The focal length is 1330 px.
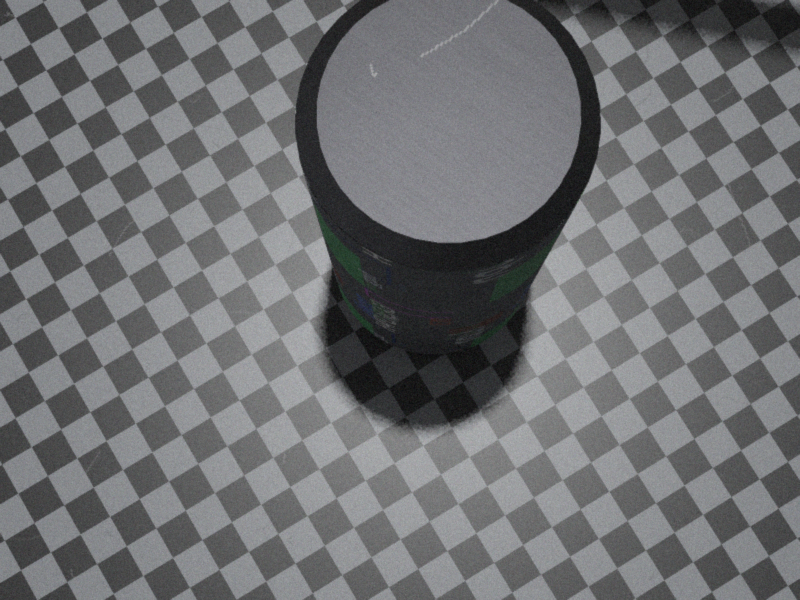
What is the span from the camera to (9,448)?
1.153 feet

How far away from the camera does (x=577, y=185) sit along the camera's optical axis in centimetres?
22.7

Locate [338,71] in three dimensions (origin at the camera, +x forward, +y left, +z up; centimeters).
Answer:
(22.7, 1.0, 3.9)

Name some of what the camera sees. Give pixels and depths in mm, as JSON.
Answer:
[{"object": "can", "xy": [444, 160], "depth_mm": 225}]

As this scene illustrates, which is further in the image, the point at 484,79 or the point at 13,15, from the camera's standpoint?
the point at 13,15

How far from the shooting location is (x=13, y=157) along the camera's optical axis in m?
0.363

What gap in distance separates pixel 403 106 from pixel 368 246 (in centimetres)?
2.5

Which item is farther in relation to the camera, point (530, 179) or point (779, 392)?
point (779, 392)

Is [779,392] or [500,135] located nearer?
[500,135]

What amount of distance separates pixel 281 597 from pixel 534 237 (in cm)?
15.7

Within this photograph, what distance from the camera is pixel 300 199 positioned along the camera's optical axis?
361 millimetres

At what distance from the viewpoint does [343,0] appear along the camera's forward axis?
37.0 cm

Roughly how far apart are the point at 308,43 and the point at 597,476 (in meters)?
0.142

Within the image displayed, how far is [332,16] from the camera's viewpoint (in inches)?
14.53

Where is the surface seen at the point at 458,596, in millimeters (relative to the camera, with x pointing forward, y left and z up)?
(345, -15, -77)

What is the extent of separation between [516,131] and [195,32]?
0.553 ft

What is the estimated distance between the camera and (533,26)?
228 mm

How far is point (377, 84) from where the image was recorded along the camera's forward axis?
22.7 cm
